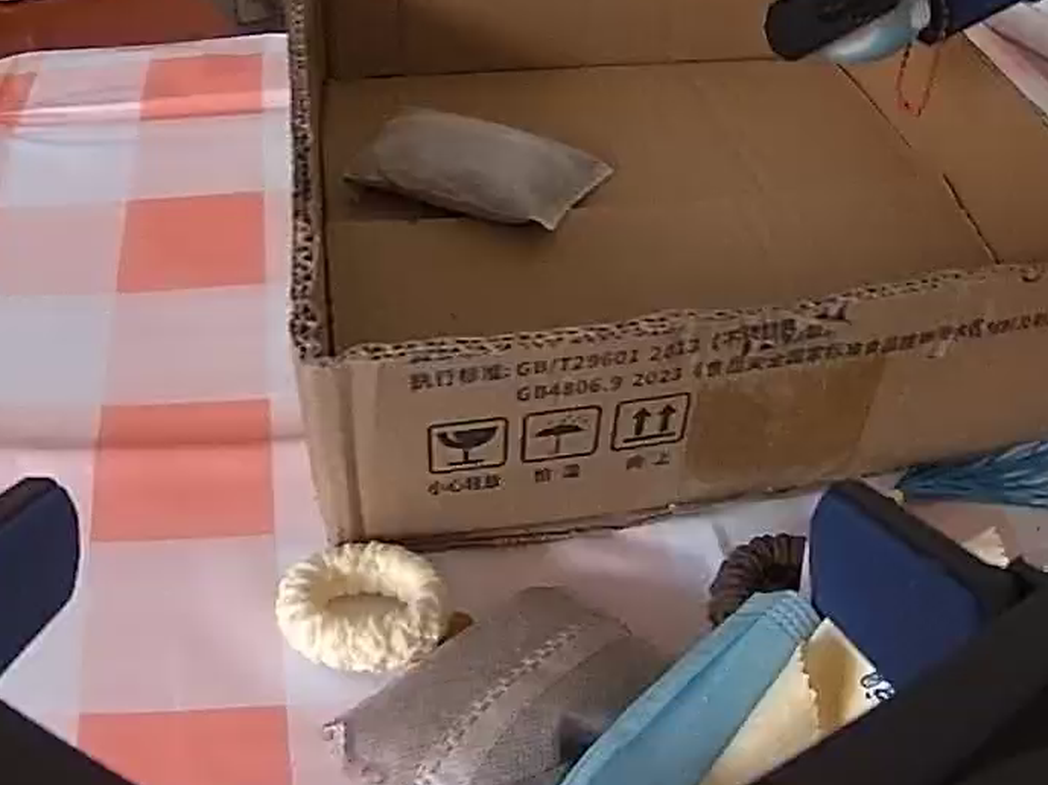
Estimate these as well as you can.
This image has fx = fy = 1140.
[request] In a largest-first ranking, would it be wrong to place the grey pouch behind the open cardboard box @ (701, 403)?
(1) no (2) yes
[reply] (1)
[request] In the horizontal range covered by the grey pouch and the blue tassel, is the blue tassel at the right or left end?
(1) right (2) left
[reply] (1)
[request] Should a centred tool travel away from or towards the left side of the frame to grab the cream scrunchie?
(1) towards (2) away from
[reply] (1)
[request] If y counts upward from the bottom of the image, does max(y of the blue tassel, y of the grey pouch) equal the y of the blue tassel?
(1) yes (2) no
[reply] (2)
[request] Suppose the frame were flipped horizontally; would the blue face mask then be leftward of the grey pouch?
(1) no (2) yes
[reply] (2)
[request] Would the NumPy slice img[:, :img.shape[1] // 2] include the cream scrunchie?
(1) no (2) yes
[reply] (2)
